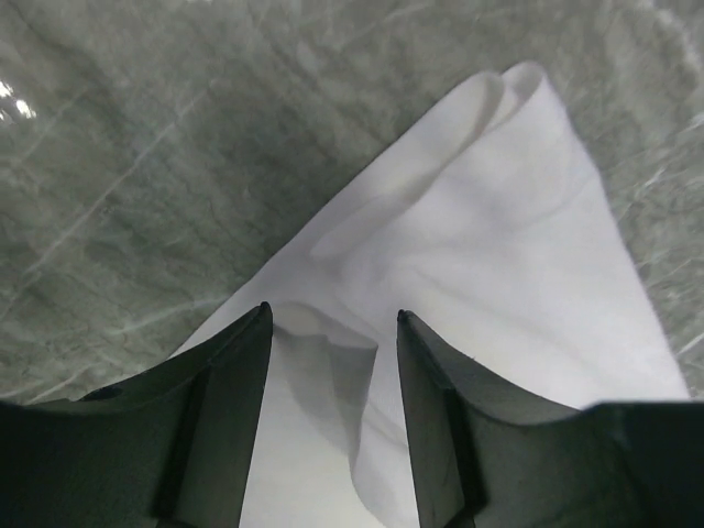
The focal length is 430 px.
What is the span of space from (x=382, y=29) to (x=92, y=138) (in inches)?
3.76

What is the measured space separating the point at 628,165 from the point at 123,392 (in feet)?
0.68

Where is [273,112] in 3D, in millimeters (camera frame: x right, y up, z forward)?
(-25, 50, 138)

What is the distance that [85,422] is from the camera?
0.157 ft

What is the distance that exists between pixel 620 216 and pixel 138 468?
0.709 feet

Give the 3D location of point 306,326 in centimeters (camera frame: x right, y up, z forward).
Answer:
(-1.8, -2.4, 17.7)

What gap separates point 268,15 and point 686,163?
0.19 metres

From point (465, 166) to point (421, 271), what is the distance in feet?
0.15

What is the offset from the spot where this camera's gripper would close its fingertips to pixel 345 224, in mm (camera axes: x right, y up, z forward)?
(4, 33, 12)

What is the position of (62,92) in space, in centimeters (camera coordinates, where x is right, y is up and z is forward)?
(-8.2, 5.0, 12.1)

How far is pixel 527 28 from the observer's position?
14.9 cm

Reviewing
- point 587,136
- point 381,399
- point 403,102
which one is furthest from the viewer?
point 381,399

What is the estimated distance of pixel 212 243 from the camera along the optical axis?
152 mm

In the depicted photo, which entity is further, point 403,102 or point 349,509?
point 349,509

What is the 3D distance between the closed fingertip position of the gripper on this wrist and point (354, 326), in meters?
0.04

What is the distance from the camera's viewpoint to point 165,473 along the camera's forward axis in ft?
0.22

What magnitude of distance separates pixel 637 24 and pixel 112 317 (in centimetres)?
22.2

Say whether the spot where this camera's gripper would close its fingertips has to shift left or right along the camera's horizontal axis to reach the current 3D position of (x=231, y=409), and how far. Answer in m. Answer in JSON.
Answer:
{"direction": "left", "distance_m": 0.023}

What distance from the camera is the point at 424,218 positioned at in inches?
6.70

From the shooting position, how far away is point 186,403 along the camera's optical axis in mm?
76

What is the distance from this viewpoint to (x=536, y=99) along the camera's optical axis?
15.4 centimetres

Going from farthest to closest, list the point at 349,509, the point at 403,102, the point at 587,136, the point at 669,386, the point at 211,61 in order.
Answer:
1. the point at 669,386
2. the point at 349,509
3. the point at 587,136
4. the point at 403,102
5. the point at 211,61

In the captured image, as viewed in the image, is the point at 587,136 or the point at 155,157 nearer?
the point at 155,157

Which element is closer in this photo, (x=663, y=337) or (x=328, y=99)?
(x=328, y=99)

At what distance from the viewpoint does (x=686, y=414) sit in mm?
32

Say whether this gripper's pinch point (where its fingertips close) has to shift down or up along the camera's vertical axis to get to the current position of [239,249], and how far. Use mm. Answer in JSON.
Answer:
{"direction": "up", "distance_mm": 24}

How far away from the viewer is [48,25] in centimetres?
11.4
